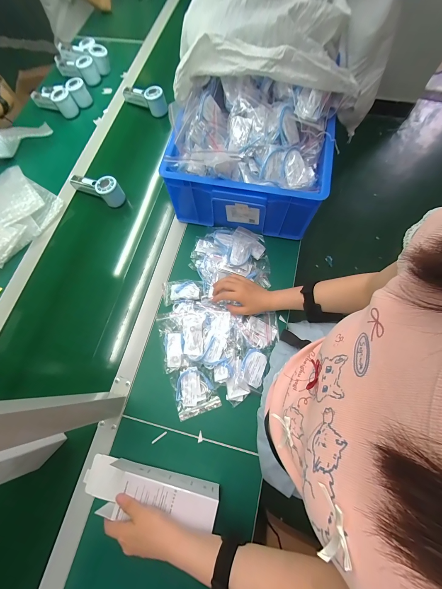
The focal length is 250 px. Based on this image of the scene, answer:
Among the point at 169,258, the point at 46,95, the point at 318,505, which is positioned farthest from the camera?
the point at 46,95

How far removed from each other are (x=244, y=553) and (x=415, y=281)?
391 millimetres

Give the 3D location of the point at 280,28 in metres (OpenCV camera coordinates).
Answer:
(0.098, -0.442, 0.409)

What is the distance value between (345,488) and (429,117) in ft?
9.449

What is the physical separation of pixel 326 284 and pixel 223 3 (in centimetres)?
54.7

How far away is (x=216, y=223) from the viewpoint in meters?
0.636

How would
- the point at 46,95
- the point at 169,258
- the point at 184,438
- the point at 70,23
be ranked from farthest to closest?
the point at 70,23, the point at 46,95, the point at 169,258, the point at 184,438

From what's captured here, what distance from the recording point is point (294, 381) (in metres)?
0.342

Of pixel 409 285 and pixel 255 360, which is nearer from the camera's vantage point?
pixel 409 285

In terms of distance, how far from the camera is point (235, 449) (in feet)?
1.577

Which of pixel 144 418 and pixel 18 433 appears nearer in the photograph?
pixel 18 433

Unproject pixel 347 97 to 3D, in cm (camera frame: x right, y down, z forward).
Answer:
(26.6, -41.4, 51.8)

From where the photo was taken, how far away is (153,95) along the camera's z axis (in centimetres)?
74.1

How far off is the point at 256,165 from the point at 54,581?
92.0cm

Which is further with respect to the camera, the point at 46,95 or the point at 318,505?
the point at 46,95

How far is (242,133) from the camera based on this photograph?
51.7 cm

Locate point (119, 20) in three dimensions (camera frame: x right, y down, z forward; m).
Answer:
(-0.412, -1.115, 1.000)

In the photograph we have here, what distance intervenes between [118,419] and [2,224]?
1.847 ft

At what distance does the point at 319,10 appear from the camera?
0.416 m

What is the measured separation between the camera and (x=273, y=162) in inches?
20.09

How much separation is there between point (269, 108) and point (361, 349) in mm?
517

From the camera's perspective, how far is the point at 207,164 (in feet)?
1.563

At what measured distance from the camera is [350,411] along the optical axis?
203 millimetres
